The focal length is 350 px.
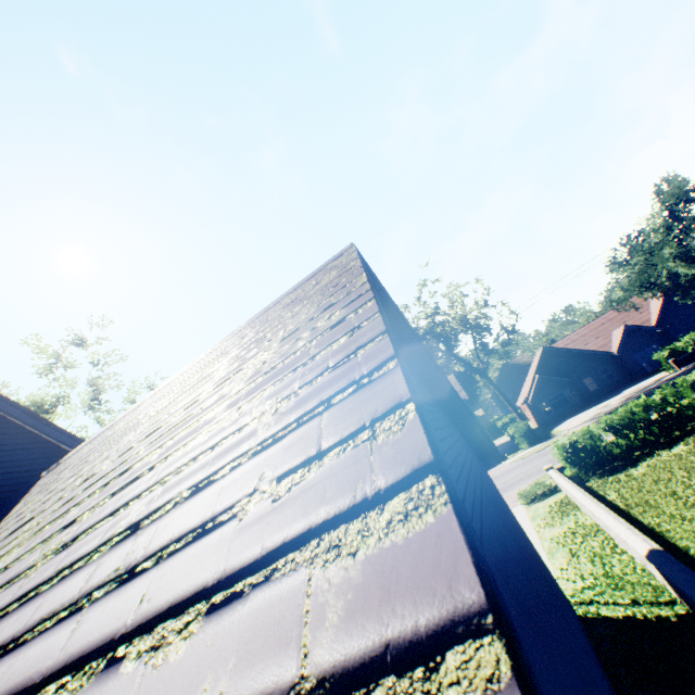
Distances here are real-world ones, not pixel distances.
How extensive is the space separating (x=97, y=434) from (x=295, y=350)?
6.70 m

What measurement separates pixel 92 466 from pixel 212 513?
3995mm

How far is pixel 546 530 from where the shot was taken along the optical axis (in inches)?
495

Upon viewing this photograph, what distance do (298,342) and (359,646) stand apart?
7.50 feet

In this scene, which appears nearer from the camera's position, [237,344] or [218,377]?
[218,377]

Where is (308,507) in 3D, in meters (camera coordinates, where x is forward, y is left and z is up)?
(1.06, 0.12, -0.49)

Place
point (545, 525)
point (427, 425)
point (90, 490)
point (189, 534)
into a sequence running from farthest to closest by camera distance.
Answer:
point (545, 525)
point (90, 490)
point (189, 534)
point (427, 425)

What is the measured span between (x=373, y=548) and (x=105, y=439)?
21.3 ft

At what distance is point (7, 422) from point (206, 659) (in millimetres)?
12577

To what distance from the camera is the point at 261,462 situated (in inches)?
59.4

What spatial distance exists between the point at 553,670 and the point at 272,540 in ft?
10.8

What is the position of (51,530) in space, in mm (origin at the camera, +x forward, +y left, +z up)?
(2949, 2511, -1553)

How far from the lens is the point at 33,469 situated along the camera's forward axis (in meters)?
9.42

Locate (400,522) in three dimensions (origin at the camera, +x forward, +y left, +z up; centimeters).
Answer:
(81, -12, -41)

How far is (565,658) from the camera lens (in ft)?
11.6

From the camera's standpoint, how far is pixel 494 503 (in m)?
6.12

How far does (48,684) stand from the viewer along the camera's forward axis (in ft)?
3.84

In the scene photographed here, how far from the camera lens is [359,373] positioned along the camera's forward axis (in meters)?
1.61

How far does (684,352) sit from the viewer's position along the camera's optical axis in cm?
2881

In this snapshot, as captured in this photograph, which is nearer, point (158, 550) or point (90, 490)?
point (158, 550)

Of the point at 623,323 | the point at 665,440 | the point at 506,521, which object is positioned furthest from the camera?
the point at 623,323

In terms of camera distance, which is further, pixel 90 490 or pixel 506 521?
pixel 506 521

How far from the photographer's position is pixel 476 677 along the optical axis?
51 cm
